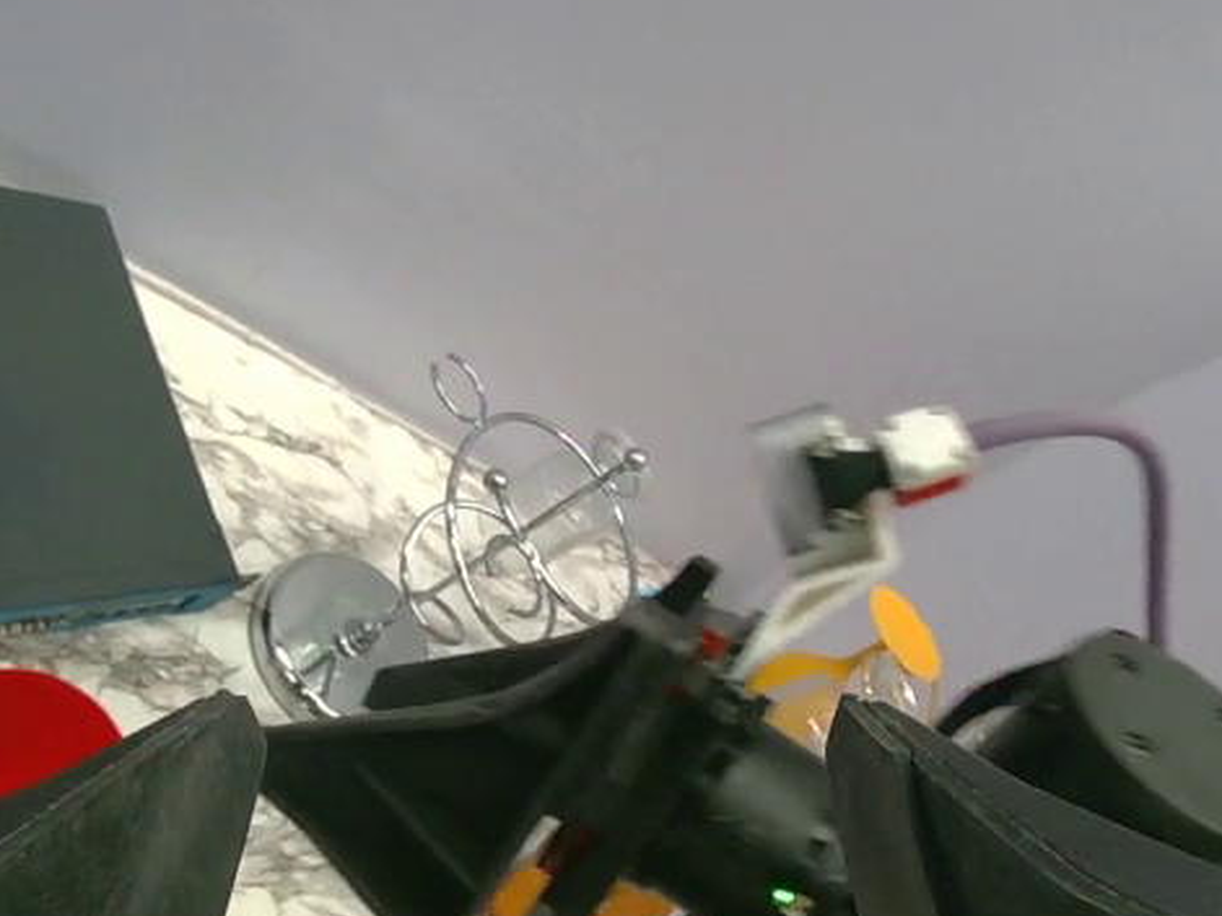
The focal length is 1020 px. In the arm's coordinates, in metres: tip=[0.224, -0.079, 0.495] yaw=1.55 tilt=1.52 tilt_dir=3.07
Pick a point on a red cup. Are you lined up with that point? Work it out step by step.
Red cup: pixel (3, 730)
Where the gripper would land if lowered vertically: left of the image
Error right in the image ≈ 0.020 m
Error up in the image ≈ 0.137 m
Image right, in the arm's axes = (cos(yaw), sin(yaw)) = (cos(1.55), sin(1.55)) = (0.021, 1.000)
Image up, in the arm's axes = (-sin(yaw), cos(yaw)) = (-1.000, 0.021)
Move = error right · image right + error up · image up = 0.020 · (0.021, 1.000) + 0.137 · (-1.000, 0.021) = (-0.137, 0.023) m
New position = tip + move = (0.224, -0.079) + (-0.137, 0.023) = (0.087, -0.056) m
Length of the move = √((-0.137)² + 0.023²) = 0.139 m
Lined up (within 0.02 m)? 0.139 ≥ 0.02, so no
